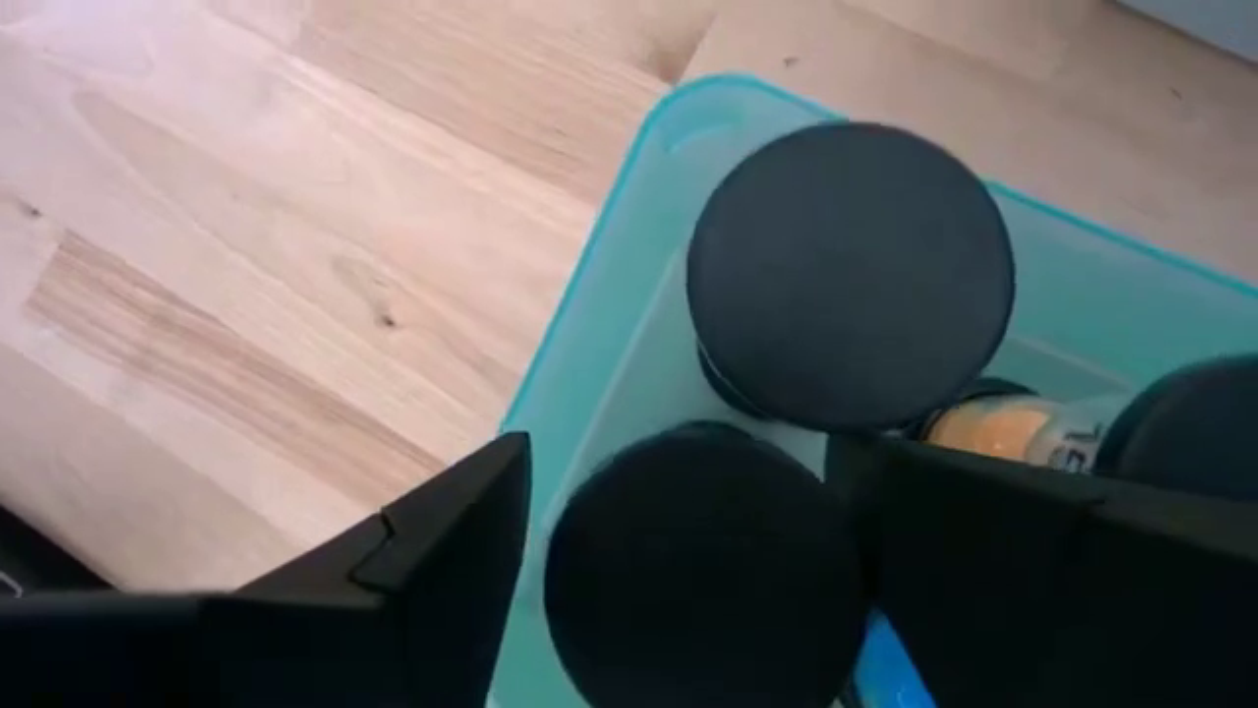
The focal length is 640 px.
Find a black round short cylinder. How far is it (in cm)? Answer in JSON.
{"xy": [698, 573], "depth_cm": 8.4}
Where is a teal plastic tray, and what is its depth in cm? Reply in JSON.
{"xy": [592, 354], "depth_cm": 19.9}
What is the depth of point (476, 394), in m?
0.203
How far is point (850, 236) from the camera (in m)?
0.092
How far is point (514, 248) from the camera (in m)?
0.206
